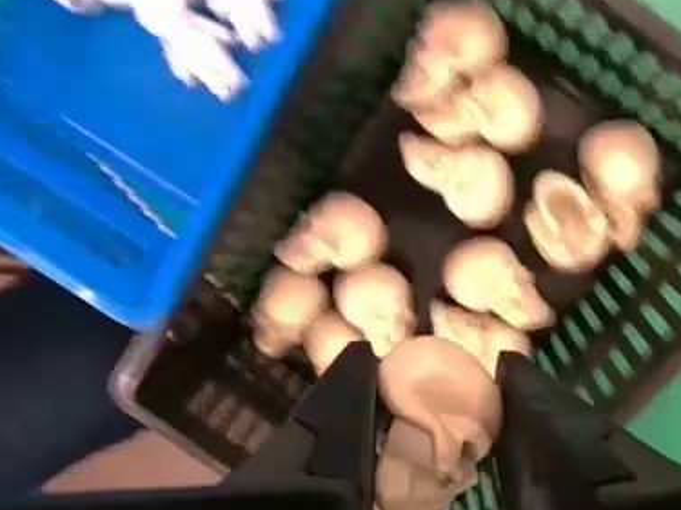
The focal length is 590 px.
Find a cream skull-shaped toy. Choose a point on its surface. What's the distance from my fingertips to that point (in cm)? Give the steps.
Where the fingertips would meet: pixel (434, 378), depth ≈ 10.9 cm
Cream skull-shaped toy: pixel (336, 238), depth ≈ 17.4 cm
Ahead = object depth - fingertip depth = 17.4 - 10.9 = 6.5 cm
Right of the fingertips ≈ -2.3 cm
Down from the fingertips ≈ -3.0 cm
Distance = √(ahead² + right² + down²) = √(6.5² + (-2.3)² + (-3.0)²) = 7.5 cm
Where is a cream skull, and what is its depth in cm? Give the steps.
Location: (491, 285)
Edges: (457, 245), (529, 329)
Size in the image = √((529 - 457)² + (329 - 245)²) = 111 px
True size ≈ 3.2 cm
Depth = focal length · true size / size in the image = 590 · 3.2 / 111 = 17.0 cm
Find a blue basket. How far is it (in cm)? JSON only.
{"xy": [15, 106], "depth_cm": 19.0}
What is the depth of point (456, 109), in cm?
15.7
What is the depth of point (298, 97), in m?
0.134
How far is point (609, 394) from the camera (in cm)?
14.7
